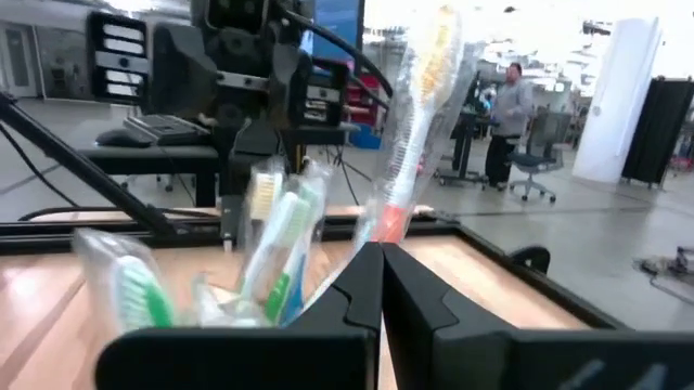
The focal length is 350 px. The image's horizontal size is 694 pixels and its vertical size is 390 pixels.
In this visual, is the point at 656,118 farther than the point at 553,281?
Yes

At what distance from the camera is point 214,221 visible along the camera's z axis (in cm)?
58.5

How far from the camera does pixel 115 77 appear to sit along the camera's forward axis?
231 mm

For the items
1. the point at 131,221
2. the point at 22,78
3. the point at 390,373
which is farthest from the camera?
the point at 22,78

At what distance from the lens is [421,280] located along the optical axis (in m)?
0.078

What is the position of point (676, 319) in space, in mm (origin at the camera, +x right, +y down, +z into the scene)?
(2025, 754, 2146)

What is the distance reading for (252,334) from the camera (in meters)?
0.035

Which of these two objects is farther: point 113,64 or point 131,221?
point 131,221

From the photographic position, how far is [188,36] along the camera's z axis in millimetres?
229

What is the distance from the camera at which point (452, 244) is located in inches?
25.12

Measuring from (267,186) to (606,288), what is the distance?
9.728 feet

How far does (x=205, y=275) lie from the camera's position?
1.452ft

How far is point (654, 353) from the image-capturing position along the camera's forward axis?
0.115 feet

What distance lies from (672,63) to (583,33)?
121.6cm

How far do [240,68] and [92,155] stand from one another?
2.319ft

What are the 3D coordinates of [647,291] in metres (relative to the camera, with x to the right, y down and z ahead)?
(2.101, 0.667, 2.429)

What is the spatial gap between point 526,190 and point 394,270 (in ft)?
17.254

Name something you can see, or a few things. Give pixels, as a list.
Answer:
- wrapped brush [418,119]
